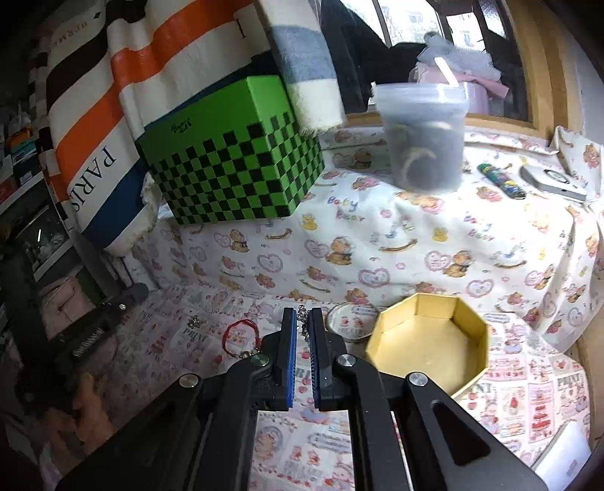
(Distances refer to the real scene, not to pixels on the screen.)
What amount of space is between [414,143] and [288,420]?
282mm

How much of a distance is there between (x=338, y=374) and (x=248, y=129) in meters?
0.180

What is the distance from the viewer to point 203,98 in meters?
0.154

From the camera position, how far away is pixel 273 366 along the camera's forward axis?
0.075m

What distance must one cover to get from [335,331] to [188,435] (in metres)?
0.234

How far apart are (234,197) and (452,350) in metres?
0.278

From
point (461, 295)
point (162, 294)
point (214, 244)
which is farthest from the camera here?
point (162, 294)

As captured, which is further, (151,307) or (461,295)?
(151,307)

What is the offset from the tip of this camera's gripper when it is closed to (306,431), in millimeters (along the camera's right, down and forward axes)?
(3, 129, 42)

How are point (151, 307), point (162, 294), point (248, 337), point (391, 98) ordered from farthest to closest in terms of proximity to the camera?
1. point (162, 294)
2. point (151, 307)
3. point (248, 337)
4. point (391, 98)

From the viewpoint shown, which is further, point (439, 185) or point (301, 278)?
point (301, 278)

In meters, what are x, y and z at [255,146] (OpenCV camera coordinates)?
(-0.039, -0.089, 0.175)

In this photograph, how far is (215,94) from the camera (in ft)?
0.489

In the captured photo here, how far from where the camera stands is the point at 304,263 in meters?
0.277

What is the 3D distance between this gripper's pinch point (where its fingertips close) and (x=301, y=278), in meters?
0.167

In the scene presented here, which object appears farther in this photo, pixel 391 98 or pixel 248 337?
pixel 248 337

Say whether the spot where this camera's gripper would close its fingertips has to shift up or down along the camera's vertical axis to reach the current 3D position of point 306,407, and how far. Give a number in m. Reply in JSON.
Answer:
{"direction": "down", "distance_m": 0.114}

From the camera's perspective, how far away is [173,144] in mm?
196

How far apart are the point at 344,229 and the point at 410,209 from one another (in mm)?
69

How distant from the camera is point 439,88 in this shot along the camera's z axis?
0.411 ft

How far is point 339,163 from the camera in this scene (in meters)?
0.293

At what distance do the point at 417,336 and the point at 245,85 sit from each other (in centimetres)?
29.3

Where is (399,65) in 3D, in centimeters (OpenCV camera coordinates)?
(16.9, -32.9, 27.7)

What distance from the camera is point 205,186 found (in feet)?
0.725

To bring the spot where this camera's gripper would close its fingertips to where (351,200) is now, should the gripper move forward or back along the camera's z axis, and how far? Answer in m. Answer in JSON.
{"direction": "forward", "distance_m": 0.081}

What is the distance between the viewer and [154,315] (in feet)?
1.180

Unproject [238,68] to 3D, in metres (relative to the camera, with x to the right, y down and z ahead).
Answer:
(-0.085, -0.250, 0.228)
